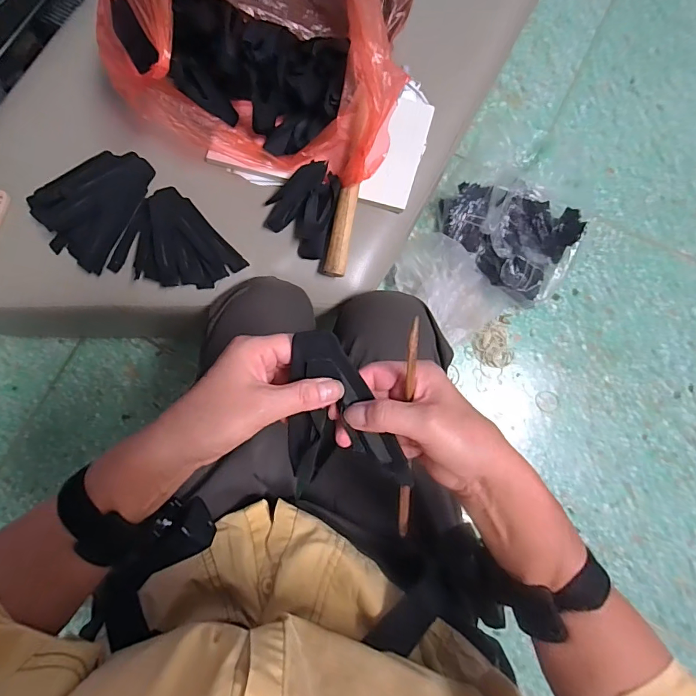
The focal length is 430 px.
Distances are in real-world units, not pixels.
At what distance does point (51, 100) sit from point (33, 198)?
0.594 ft

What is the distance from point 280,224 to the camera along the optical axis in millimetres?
547

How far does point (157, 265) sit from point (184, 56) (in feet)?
0.95

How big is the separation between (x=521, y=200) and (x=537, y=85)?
377 mm

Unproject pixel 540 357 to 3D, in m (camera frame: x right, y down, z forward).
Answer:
(0.390, 0.008, 0.945)

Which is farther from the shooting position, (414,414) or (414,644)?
(414,644)

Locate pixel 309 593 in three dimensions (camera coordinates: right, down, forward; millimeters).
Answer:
(-35, 199, 384)

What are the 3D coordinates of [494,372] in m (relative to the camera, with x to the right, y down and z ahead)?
(0.294, 0.041, 0.937)

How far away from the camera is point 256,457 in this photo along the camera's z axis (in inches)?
17.72

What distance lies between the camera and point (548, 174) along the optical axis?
905mm

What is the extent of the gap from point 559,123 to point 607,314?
0.45 m

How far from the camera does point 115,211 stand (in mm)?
519

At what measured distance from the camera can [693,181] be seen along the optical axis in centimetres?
100.4

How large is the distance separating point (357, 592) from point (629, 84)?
1.22 metres

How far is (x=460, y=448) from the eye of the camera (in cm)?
29.3

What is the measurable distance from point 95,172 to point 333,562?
0.53 m

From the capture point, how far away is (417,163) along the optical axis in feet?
1.87

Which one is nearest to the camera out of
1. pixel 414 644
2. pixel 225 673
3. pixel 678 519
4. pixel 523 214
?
pixel 225 673

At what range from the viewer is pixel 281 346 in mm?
301

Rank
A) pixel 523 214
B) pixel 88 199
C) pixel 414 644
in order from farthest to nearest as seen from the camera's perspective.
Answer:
pixel 523 214 → pixel 88 199 → pixel 414 644

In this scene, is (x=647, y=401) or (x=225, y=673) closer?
(x=225, y=673)

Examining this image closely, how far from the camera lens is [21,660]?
249 mm

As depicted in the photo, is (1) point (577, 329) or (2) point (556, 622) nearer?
(2) point (556, 622)
